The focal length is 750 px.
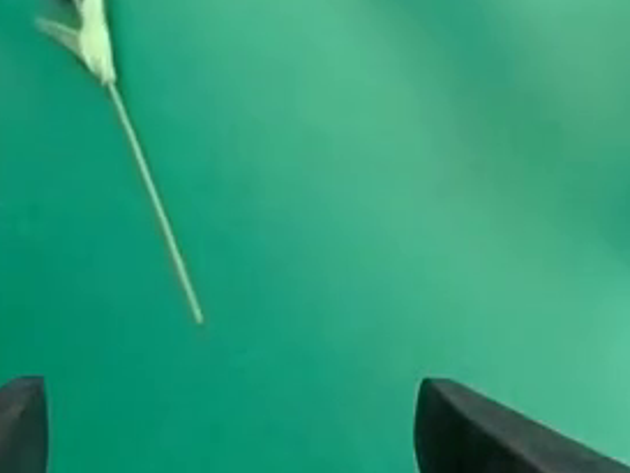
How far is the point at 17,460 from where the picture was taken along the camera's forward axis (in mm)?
83

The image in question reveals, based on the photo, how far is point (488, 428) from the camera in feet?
0.300

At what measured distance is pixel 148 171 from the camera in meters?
0.431

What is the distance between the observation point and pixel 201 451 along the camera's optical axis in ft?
1.126

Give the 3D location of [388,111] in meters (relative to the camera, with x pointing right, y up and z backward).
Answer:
(0.034, 0.062, -0.396)

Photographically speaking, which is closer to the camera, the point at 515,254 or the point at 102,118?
the point at 515,254

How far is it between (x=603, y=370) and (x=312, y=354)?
11.7 cm

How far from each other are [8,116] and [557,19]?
342 mm

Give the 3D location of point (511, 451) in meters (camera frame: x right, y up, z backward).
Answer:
(0.021, -0.023, -0.086)

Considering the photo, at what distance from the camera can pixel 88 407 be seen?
0.373 meters

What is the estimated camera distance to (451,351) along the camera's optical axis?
0.331 meters

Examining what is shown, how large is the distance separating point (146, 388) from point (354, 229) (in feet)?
0.426

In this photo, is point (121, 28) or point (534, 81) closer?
point (534, 81)

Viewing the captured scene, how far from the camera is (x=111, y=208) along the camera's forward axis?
1.404ft

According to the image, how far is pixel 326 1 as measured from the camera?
444 mm

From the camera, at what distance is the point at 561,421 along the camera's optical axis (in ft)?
1.004

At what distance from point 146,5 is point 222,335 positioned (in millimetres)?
249

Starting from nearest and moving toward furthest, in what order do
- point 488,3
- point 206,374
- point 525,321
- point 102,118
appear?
point 525,321 < point 206,374 < point 488,3 < point 102,118

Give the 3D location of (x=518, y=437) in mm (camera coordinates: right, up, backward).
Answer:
(22, -23, -90)

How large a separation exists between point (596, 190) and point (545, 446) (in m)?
0.276

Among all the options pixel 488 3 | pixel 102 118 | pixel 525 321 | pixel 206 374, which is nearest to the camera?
pixel 525 321

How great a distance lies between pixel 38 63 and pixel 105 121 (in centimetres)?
9.4

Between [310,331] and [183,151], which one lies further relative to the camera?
[183,151]
